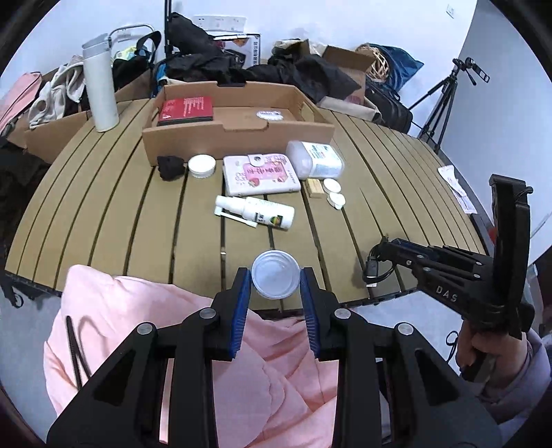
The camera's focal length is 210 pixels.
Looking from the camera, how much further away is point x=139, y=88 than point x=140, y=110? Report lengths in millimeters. Approximately 171 millimetres.
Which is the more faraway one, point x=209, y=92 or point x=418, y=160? That would be point x=418, y=160.
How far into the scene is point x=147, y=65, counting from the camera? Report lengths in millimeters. 574 millimetres.
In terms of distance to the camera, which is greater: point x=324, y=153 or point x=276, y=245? Point x=324, y=153 sits farther back.
